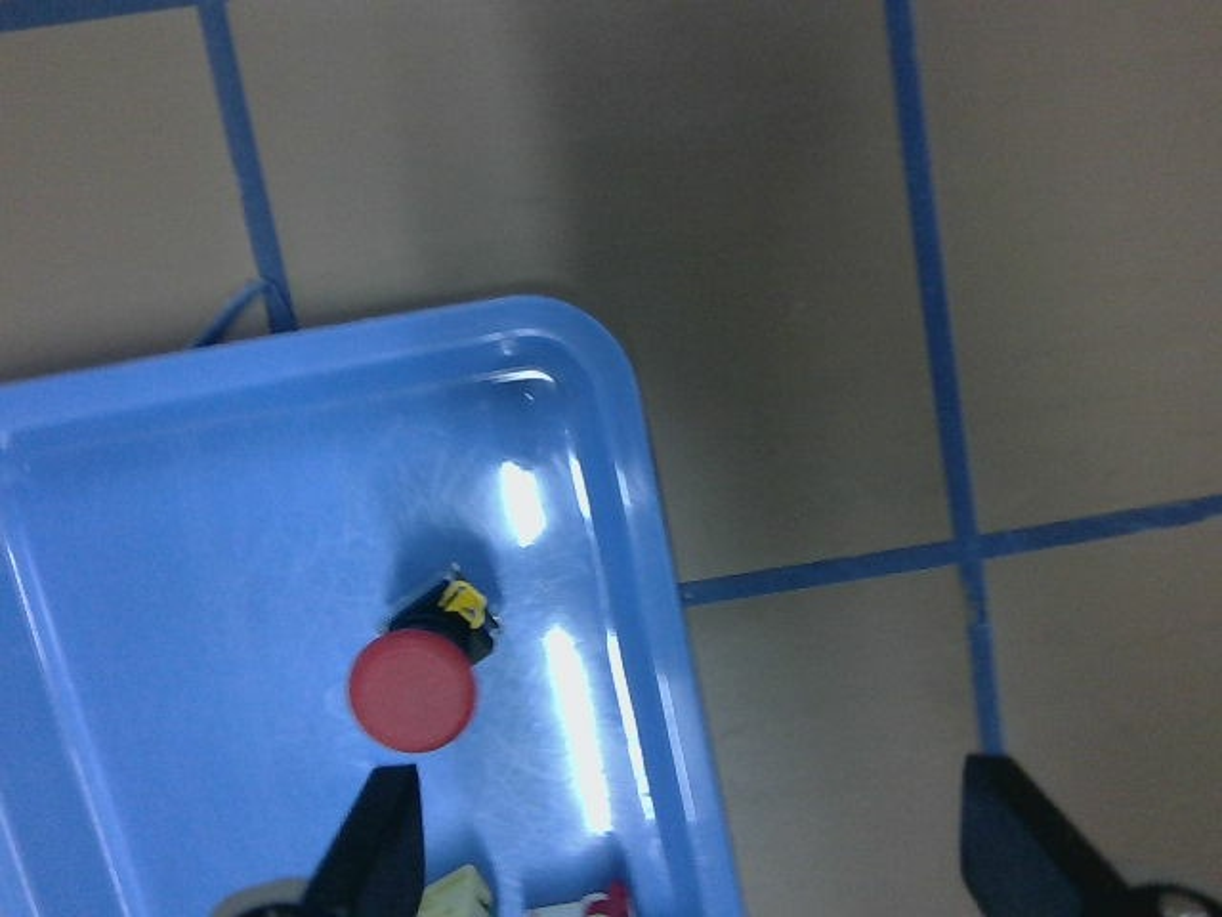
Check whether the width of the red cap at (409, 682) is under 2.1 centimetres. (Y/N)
N.
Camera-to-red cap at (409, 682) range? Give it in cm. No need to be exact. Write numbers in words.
Twenty-seven centimetres.
